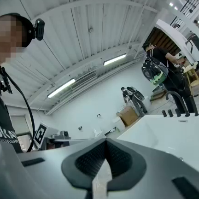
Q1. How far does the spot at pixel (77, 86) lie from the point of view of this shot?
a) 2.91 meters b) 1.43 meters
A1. a)

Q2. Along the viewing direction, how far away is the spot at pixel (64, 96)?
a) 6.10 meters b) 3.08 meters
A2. b)

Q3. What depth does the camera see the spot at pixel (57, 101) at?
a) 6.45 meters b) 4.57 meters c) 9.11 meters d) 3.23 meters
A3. d)

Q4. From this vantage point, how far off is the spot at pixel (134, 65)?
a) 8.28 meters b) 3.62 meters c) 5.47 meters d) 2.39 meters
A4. b)

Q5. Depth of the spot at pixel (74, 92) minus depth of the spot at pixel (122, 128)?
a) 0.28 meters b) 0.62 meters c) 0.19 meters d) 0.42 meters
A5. b)

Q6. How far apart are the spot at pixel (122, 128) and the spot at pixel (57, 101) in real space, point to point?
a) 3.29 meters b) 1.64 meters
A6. a)

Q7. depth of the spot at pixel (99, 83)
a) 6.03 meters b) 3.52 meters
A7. b)

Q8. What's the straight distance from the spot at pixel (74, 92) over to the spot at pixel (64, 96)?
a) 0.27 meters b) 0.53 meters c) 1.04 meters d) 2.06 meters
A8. b)

